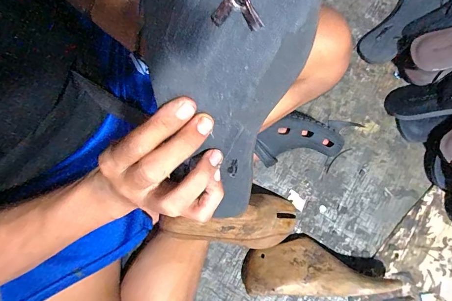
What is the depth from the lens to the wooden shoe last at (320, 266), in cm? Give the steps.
Opposite edges: (242, 283), (403, 283)
Real size across the line of sight ≈ 26.6 cm
Size in the image = 403 − 242 = 161 px
Focal length ≈ 310 px
Distance = focal length × real size / size in the image = 310 × 26.6 / 161 = 51.2 cm
